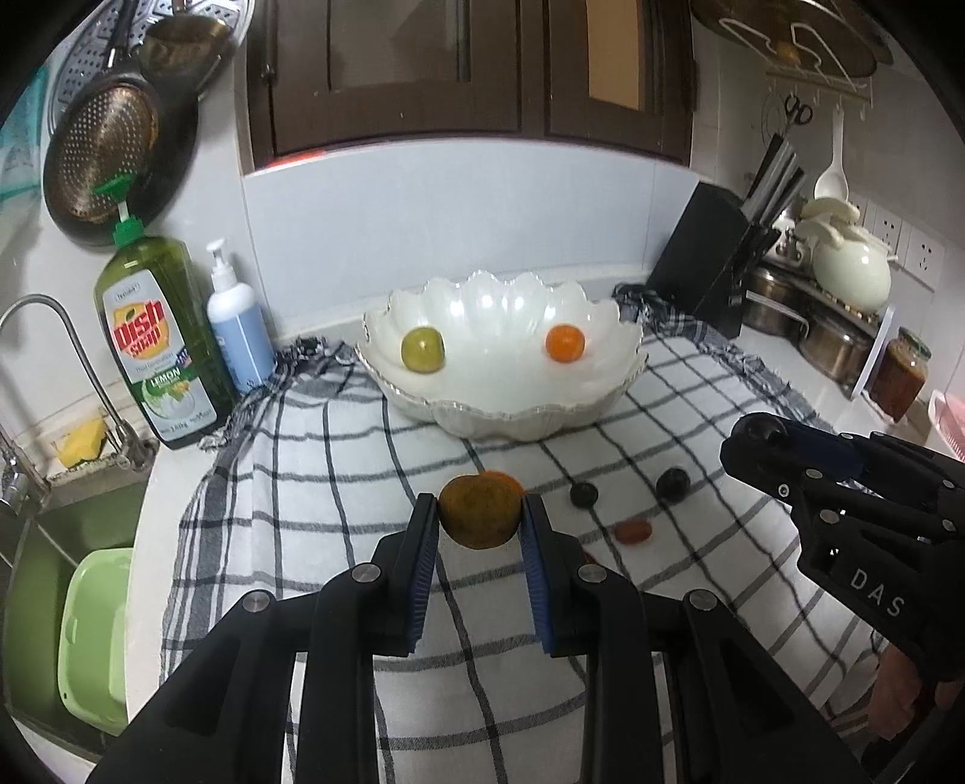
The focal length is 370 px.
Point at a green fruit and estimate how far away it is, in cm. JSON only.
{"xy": [423, 352], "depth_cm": 37.4}
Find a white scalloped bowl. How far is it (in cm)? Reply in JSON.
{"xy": [497, 382], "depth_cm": 38.8}
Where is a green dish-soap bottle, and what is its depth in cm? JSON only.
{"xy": [169, 360], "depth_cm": 26.5}
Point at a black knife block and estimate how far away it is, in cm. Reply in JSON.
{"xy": [705, 260], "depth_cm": 43.5}
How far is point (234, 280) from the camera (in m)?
0.309
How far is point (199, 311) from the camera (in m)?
0.285
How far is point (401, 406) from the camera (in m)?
0.301
